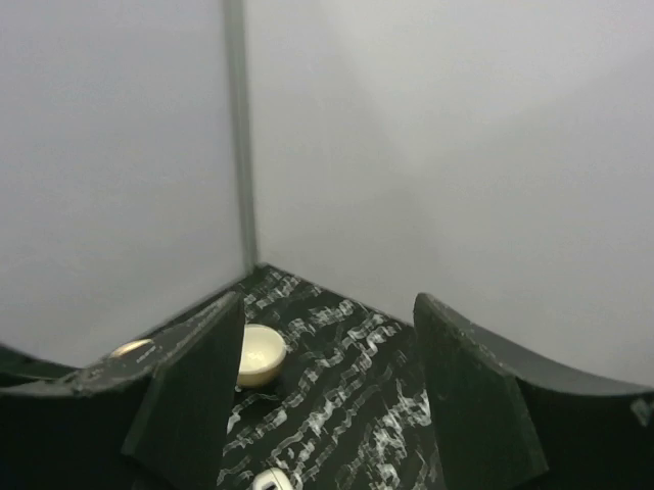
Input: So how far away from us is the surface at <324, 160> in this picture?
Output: Around 80.6 cm
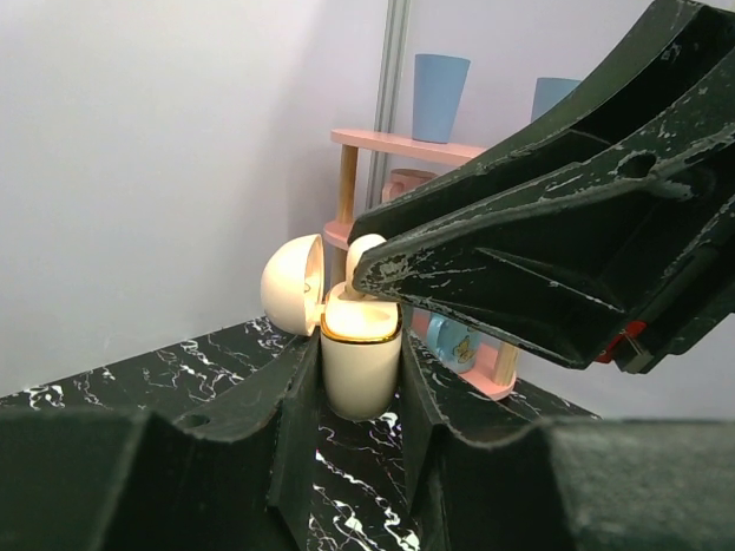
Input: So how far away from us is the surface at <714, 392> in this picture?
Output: Around 66.9 cm
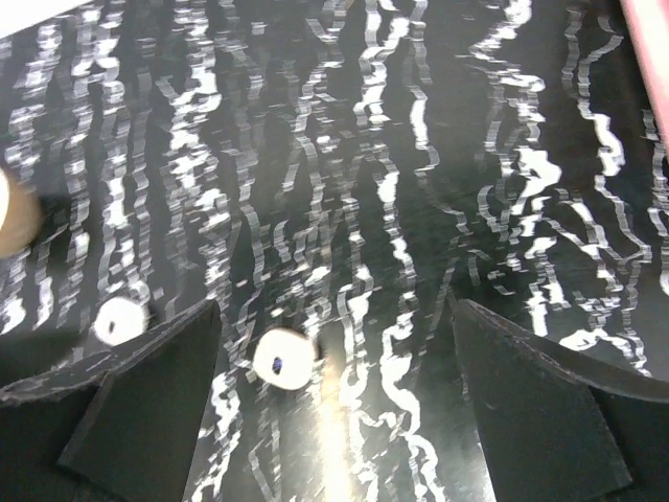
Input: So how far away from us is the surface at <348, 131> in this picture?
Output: Around 39.6 cm
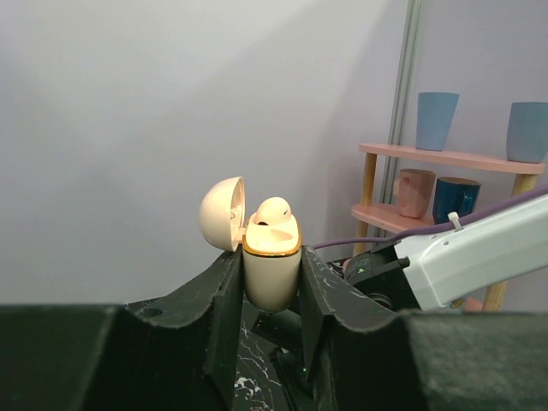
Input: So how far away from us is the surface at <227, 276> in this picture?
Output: Around 10.1 cm
